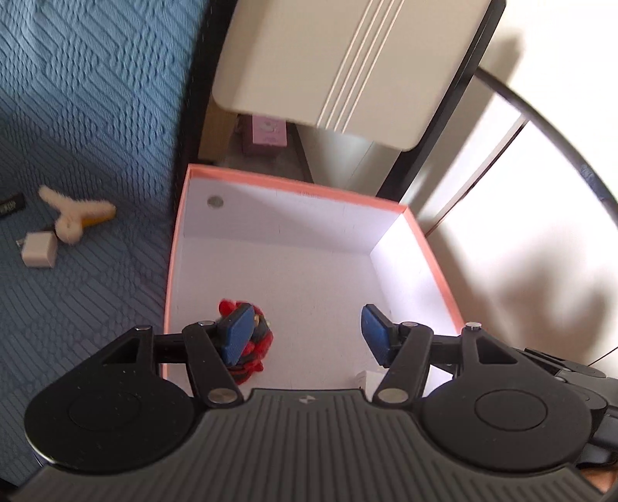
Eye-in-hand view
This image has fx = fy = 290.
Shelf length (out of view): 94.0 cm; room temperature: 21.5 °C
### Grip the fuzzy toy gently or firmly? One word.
Gently

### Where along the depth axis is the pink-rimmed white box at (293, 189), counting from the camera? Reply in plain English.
Roughly 33.9 cm from the viewpoint.

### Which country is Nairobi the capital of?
Nairobi is the capital of Kenya.

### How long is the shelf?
The shelf is 94.0 cm long.

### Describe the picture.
A black gripper with blue pads reaches over an open box holding a few things, beside a blue textured fabric with small objects on it.

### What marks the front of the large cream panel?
Parallel straight grooves

